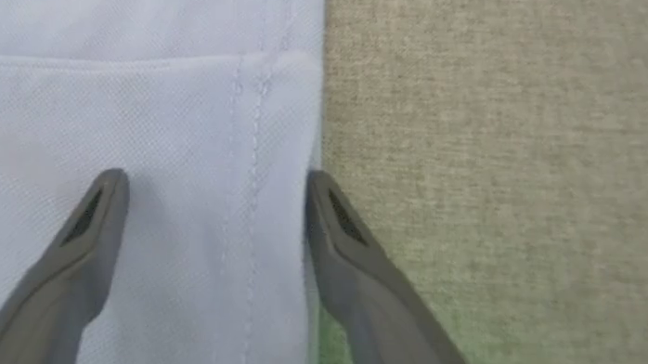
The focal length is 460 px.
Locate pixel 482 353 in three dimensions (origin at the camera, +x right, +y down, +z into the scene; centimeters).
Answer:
(3.1, 3.5, 10.7)

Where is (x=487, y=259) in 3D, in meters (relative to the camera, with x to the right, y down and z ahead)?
(0.034, 0.016, 0.112)

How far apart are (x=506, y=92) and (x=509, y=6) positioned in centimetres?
2.8

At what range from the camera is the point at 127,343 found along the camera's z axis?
95 mm

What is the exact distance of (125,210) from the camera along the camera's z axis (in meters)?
0.097

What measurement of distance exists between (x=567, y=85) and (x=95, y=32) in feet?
0.408

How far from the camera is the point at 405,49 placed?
0.125 meters

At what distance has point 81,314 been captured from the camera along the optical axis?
74 millimetres

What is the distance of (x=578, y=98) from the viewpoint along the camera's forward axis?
0.413 ft

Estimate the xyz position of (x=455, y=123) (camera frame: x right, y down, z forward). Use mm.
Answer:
(31, -15, 120)

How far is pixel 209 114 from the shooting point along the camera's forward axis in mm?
109

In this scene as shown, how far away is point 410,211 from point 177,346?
0.195ft

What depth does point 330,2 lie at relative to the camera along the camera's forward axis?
0.417 feet

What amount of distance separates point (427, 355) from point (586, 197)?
0.222 feet

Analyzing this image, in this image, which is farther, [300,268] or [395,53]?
[395,53]

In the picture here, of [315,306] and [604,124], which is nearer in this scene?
[315,306]

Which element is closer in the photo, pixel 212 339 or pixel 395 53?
pixel 212 339

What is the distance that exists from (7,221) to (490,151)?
0.383 ft

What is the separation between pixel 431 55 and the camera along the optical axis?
0.125 meters

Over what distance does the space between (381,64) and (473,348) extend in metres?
0.068

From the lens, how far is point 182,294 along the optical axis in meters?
0.100
